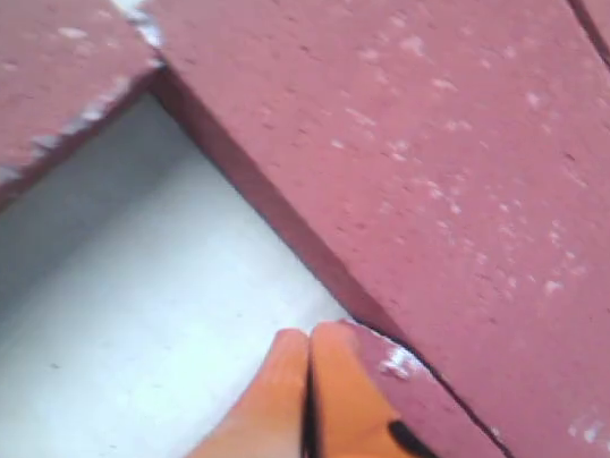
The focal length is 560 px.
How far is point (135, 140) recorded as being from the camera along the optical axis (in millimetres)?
190

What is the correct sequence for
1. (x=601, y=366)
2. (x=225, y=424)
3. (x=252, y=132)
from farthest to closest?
(x=601, y=366) → (x=252, y=132) → (x=225, y=424)

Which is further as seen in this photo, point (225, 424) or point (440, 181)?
point (440, 181)

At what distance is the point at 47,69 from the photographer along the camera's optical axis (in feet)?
0.457

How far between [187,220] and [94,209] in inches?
1.19

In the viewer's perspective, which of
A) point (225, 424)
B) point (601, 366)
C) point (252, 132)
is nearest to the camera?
point (225, 424)

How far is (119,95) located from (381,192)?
7.8cm

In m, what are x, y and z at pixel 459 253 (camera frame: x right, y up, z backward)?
(0.050, -0.008, -0.179)

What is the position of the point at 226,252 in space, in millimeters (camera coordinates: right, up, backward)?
(-28, -8, -202)

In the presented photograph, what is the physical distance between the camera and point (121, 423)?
0.194 meters

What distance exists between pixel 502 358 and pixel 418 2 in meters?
0.117

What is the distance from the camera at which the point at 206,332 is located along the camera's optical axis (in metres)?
0.201

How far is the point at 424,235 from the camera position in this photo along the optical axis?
0.174 m

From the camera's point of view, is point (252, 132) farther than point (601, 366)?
No

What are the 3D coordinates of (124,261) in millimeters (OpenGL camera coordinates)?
(-61, -11, -191)

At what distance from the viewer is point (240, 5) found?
0.152 metres

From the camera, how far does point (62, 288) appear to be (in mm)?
185

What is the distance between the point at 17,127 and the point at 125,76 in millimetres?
29

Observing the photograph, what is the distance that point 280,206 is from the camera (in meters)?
0.172

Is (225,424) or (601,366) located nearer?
(225,424)

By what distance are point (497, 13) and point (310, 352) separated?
134mm

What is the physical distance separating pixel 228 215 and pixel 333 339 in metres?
0.101

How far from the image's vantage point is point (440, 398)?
17.9 centimetres
